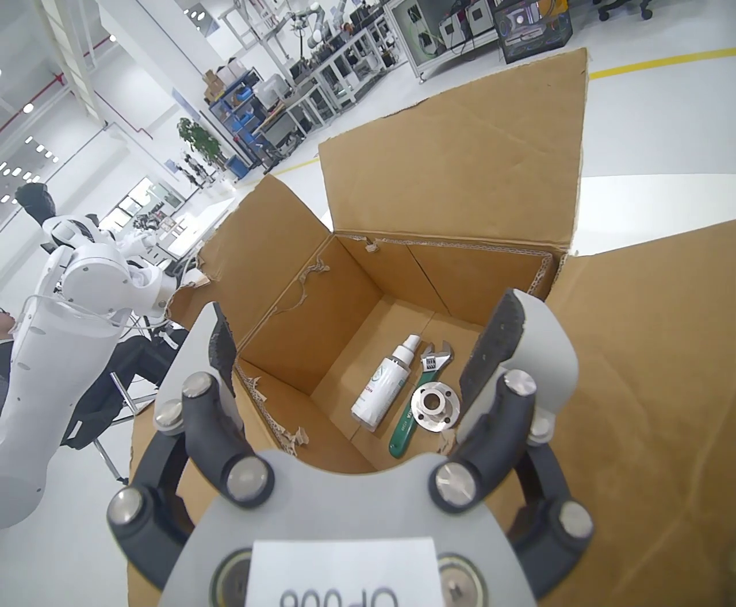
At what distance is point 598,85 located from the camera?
4.560ft

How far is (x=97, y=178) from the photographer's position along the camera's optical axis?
489.9 centimetres

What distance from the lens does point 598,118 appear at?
4.151 ft

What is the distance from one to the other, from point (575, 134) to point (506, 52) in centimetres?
290.2

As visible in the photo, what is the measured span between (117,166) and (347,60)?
15.662 feet

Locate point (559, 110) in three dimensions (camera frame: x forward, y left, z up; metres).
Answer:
(0.151, -0.117, 0.106)

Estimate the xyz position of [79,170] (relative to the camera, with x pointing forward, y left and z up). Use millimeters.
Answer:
(4693, 5128, 2201)

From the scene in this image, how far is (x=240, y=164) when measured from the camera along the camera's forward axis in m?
5.44

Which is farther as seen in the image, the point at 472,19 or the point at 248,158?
the point at 248,158

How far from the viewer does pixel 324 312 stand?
1.375 ft

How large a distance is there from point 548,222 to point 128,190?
23.576 ft

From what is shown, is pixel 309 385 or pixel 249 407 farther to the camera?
pixel 309 385

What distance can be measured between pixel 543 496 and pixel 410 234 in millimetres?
245

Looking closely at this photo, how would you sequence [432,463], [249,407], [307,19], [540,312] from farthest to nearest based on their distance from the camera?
[307,19], [249,407], [540,312], [432,463]

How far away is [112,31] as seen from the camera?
3.80 metres

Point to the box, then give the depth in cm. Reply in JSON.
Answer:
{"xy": [454, 171], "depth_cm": 22.1}

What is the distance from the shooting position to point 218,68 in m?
4.77

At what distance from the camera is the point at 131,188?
5.28 metres
